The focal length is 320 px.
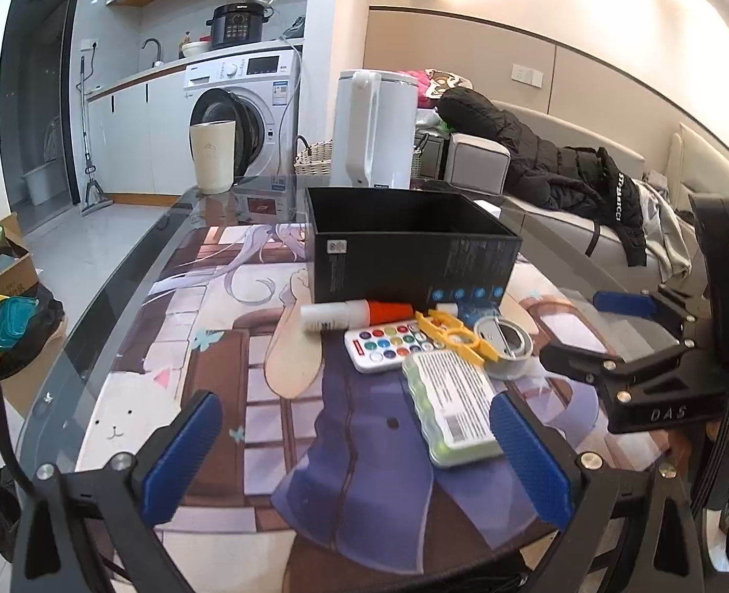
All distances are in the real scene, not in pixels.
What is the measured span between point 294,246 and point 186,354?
0.604ft

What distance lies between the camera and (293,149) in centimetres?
122.4

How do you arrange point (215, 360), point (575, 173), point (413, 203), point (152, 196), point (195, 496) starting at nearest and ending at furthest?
point (195, 496) → point (215, 360) → point (413, 203) → point (575, 173) → point (152, 196)

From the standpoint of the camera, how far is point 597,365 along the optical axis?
13.6 centimetres

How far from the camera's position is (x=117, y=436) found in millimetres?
136

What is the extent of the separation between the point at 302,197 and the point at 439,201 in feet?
0.860

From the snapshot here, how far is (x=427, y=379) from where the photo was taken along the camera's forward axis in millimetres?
185

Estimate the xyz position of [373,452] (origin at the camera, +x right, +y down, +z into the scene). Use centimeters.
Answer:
(0.5, 8.5, 16.0)

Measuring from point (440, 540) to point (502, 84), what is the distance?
6.027 ft

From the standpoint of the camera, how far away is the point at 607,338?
262mm

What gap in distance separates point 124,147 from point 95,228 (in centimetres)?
56.6

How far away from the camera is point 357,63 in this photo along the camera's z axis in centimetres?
131.9

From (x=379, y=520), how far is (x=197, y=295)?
23.2cm

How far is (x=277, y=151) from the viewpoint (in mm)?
1235

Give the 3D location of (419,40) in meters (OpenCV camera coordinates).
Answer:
(0.301, -1.348, 1.272)

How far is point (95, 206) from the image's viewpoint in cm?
160.9

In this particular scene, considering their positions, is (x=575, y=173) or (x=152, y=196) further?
(x=152, y=196)

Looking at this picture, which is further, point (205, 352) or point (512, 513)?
point (205, 352)

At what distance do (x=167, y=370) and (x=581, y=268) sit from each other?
0.525 meters

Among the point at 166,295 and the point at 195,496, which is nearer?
the point at 195,496

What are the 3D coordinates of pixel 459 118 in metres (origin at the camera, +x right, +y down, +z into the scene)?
(0.372, -0.685, 1.061)

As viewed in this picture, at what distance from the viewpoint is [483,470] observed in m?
0.152

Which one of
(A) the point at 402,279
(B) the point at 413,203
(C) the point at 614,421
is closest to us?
(C) the point at 614,421
